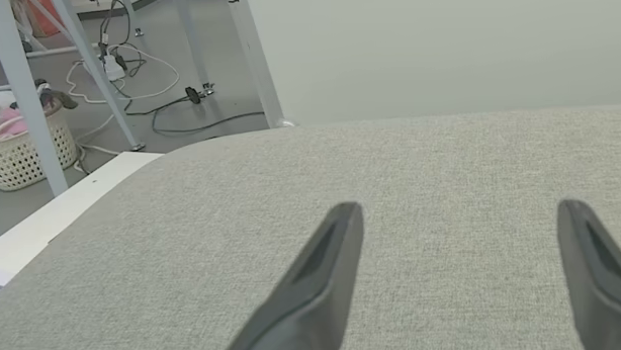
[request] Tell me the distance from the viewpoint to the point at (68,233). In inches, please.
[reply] The point at (68,233) sits about 17.6 inches away.
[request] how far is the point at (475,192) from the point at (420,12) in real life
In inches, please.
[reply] Roughly 15.1 inches in a straight line.
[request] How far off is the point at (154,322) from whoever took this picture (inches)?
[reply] Somewhere near 12.0 inches.
